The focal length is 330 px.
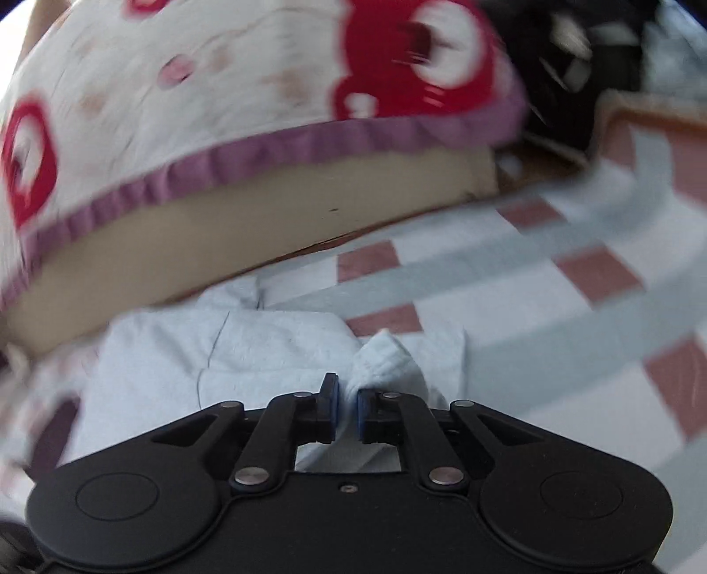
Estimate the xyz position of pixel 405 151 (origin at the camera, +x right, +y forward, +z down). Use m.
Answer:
(0.067, 0.363, -0.186)

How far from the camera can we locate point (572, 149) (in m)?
0.393

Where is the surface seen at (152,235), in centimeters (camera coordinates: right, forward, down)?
(-27.9, 40.7, -10.3)

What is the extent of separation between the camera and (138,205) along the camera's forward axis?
37.2cm

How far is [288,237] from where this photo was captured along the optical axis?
42.8 centimetres

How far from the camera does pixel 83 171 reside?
0.332 metres

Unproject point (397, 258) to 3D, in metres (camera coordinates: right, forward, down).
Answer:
(0.051, 0.349, -0.053)

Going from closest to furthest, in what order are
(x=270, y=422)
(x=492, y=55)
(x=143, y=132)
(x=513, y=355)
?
1. (x=270, y=422)
2. (x=513, y=355)
3. (x=492, y=55)
4. (x=143, y=132)

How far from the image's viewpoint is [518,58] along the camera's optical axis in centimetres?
28.4

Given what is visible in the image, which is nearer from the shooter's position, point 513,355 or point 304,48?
point 513,355

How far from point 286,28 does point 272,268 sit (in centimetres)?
30.5

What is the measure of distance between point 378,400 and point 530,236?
288 mm

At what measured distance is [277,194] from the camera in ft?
1.282

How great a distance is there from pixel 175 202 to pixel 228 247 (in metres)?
0.099

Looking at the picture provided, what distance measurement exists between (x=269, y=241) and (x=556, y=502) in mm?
429

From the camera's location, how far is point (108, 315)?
48.3cm

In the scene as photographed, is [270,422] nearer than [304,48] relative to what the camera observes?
Yes

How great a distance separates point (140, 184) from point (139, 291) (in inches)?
7.25

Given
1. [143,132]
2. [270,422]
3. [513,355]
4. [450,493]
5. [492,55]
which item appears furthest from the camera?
[143,132]

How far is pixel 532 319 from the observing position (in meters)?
0.223

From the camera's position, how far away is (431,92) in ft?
0.995

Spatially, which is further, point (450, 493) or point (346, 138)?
point (346, 138)

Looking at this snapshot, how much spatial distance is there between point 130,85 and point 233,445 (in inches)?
17.52
